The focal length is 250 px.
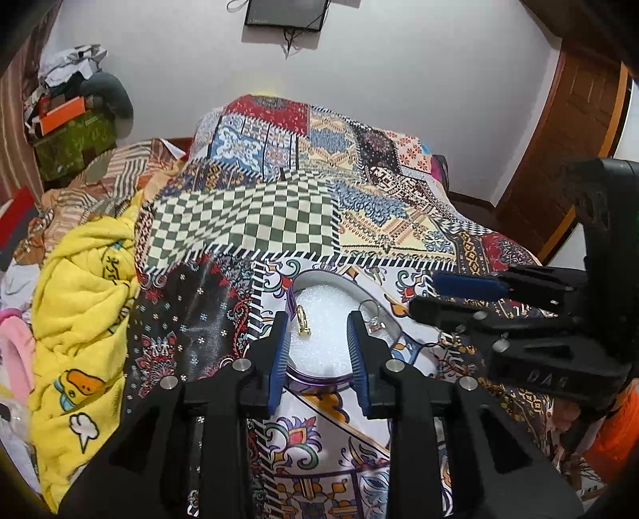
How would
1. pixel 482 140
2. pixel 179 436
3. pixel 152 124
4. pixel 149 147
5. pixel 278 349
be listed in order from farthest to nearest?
pixel 482 140 → pixel 152 124 → pixel 149 147 → pixel 278 349 → pixel 179 436

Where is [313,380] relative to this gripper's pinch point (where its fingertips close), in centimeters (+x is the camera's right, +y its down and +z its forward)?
(-0.4, 4.6, 1.6)

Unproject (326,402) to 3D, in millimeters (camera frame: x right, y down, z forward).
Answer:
(4, 108, 160)

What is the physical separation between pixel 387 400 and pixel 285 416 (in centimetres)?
12.3

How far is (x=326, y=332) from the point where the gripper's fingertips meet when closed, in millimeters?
60

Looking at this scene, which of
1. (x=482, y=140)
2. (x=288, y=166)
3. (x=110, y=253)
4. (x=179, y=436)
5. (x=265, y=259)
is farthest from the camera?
(x=482, y=140)

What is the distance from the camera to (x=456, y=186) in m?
1.78

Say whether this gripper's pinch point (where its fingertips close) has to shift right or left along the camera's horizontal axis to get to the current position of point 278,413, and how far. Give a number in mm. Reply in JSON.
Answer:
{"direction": "left", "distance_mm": 31}

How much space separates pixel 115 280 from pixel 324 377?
1.073 feet

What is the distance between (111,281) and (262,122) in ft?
1.66

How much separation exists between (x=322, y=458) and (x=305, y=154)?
0.59m

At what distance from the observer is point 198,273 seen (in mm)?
216

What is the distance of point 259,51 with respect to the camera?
93.3 centimetres

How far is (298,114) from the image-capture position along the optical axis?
25.09 inches

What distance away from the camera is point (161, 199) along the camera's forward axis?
29.4 centimetres

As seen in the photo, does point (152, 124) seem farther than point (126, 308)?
Yes

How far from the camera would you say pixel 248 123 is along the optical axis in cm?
52.6

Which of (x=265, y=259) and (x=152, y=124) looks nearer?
(x=265, y=259)

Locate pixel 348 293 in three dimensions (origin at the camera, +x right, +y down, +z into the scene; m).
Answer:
(0.024, 0.032, 0.214)

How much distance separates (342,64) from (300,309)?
1.41 meters

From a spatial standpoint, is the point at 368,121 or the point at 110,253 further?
the point at 368,121

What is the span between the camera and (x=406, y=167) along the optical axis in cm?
68.1

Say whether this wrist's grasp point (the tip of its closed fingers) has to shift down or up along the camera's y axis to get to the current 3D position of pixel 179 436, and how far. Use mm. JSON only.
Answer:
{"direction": "down", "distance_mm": 16}

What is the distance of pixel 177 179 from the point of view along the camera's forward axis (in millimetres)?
422

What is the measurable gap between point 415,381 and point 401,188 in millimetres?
617

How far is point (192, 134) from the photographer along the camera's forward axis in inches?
48.08

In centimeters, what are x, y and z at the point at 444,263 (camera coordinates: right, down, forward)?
(16.1, 0.8, 29.1)
